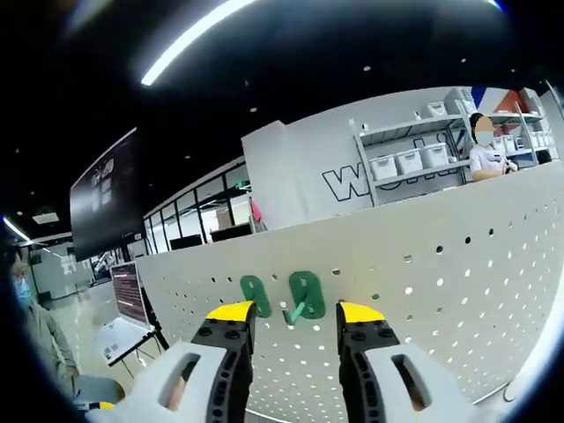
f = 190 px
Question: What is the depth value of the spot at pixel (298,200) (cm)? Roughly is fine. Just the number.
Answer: 263

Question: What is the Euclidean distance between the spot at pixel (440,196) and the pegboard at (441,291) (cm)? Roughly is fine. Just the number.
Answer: 7

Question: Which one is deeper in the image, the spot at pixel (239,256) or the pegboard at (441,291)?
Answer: spot at pixel (239,256)

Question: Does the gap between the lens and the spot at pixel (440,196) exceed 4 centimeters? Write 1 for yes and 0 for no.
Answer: 1

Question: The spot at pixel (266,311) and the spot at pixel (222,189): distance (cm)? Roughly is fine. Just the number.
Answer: 407

